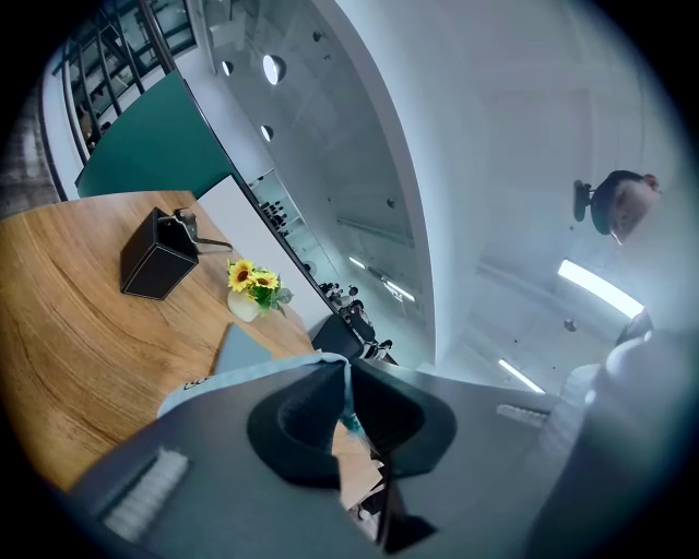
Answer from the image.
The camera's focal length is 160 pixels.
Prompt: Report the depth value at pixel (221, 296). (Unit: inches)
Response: 16.3 in

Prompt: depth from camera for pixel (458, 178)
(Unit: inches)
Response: 59.8 in

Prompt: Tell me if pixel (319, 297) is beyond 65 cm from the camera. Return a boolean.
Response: true

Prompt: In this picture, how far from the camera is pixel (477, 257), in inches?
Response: 95.9 in

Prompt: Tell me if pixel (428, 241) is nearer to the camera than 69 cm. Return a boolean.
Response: false

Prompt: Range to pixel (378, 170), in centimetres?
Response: 282.4 cm

